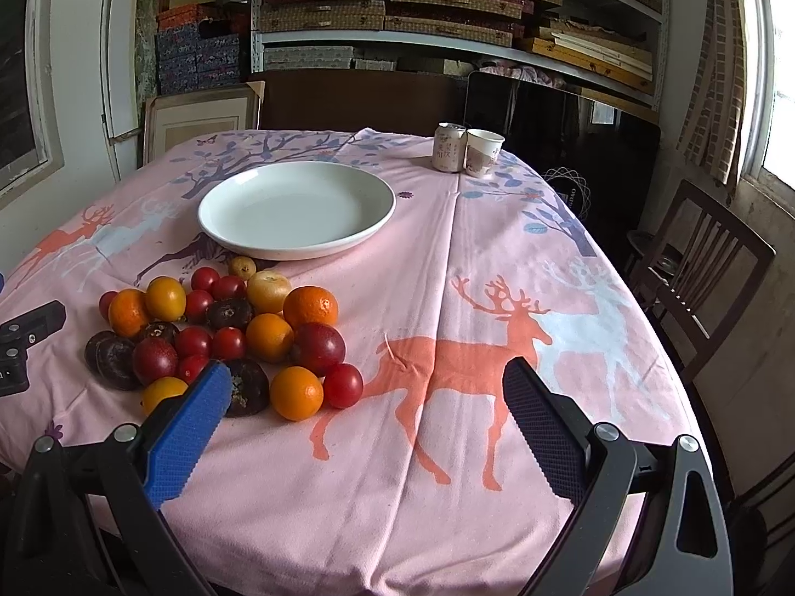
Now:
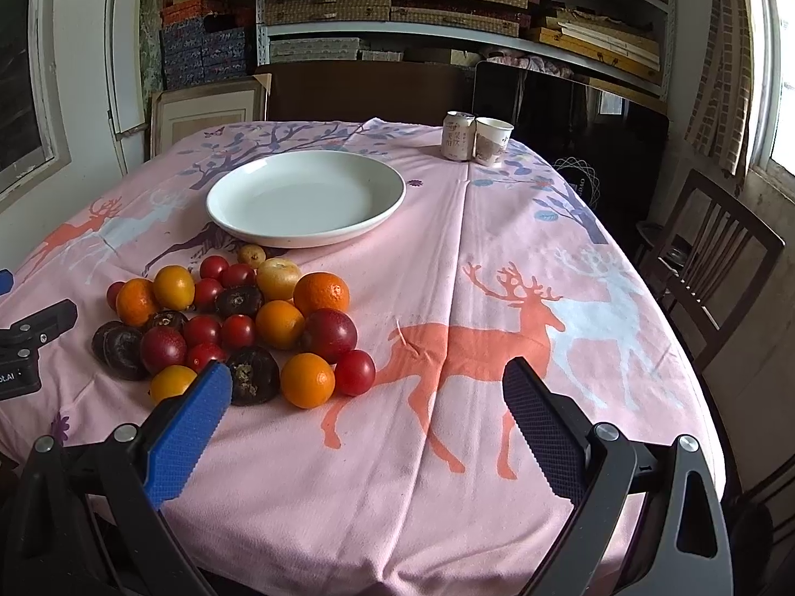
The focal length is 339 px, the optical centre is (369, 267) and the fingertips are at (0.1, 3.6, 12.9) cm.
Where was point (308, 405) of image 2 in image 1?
[297, 417]
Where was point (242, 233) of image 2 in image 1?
[232, 245]
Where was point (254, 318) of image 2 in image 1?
[244, 330]
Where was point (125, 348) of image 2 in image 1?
[117, 359]
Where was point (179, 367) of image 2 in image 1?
[171, 379]
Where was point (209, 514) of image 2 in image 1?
[201, 523]
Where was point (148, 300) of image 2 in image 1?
[140, 310]
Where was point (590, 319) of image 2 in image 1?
[577, 332]
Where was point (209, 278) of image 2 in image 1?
[200, 290]
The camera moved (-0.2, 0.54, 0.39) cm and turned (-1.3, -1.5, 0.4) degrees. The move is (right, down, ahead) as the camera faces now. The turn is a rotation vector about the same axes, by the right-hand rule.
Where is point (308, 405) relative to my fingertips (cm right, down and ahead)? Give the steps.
Same point in image 1: (297, 417)
Lens distortion: small
With the camera's turn undone = (297, 417) rotated by (1.3, 1.5, -0.4) degrees = (308, 408)
Parallax in y = 408 - 405 = 3 px, too small to triangulate
Depth by eye ≈ 20.1 cm
Right of the camera ≈ -3.9 cm
Down from the camera ≈ 8.8 cm
Offset = (right, down, depth) - fingertips = (-3.9, 8.8, 20.1) - (0.1, 3.6, 12.9) = (-4.0, 5.2, 7.2) cm
Would closing now pinch that exact spot? no
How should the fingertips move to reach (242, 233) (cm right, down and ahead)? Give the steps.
Same point in image 1: (232, 245)
Lens distortion: small
With the camera's turn undone = (232, 245) rotated by (1.3, 1.5, -0.4) degrees = (242, 238)
Parallax in y = 238 - 233 = 5 px, too small to triangulate
Depth by eye ≈ 32.9 cm
Right of the camera ≈ -13.0 cm
Down from the camera ≈ -3.4 cm
Offset = (right, down, depth) - fingertips = (-13.0, -3.4, 32.9) - (0.1, 3.6, 12.9) = (-13.1, -7.0, 20.0) cm
Would closing now pinch that exact spot? no
